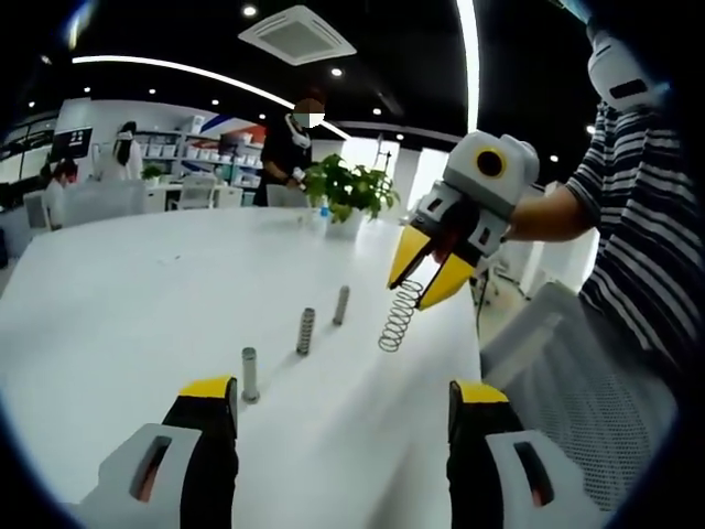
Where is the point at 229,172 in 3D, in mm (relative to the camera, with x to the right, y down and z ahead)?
(-2080, -1771, 3437)

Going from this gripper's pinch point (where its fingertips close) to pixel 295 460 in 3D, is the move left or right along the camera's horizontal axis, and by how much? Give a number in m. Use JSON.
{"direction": "left", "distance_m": 0.043}

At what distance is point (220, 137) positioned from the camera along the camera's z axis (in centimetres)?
290.2

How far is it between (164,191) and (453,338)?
2.94 metres

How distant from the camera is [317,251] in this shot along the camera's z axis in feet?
2.16

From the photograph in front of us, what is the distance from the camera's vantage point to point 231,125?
4.07 meters

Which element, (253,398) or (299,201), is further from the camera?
(299,201)

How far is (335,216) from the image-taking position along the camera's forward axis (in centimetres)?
86.0

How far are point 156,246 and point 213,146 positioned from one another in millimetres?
5124

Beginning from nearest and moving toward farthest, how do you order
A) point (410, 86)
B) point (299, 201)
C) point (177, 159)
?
point (299, 201) < point (410, 86) < point (177, 159)

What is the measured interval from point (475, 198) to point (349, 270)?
39.7 cm

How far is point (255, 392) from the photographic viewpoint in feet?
0.56

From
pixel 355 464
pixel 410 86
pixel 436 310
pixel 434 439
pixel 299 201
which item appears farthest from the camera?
pixel 410 86

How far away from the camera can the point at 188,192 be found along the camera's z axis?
2.22m

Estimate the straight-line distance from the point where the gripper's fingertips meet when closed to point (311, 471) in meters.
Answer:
0.09

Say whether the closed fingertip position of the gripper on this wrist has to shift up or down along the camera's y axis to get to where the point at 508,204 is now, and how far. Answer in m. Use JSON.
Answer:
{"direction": "up", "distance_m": 0.120}

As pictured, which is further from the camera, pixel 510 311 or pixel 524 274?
pixel 524 274

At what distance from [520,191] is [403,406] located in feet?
0.77

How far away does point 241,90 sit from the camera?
3.43m

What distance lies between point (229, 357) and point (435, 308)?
0.39 metres

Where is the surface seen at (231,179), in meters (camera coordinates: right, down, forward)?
(-2.061, -1.670, 3.522)

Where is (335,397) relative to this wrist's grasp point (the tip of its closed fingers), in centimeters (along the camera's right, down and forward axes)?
(-1.6, 6.2, 8.7)

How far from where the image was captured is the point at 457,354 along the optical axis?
0.31 meters

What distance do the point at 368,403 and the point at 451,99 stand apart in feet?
13.98

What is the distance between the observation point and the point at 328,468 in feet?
0.42

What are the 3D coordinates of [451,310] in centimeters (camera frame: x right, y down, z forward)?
(22.2, 8.0, 46.2)
